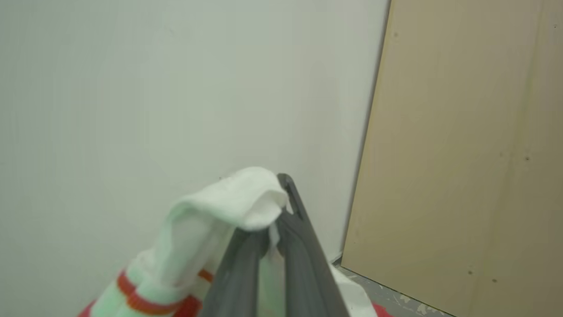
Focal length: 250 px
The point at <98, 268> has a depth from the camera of 43.9 cm.
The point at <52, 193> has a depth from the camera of 37.8 cm.
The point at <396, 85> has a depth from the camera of 101.9 cm.
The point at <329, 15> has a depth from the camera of 86.7 cm.
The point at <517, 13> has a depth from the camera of 80.2 cm.
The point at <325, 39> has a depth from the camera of 89.7 cm.
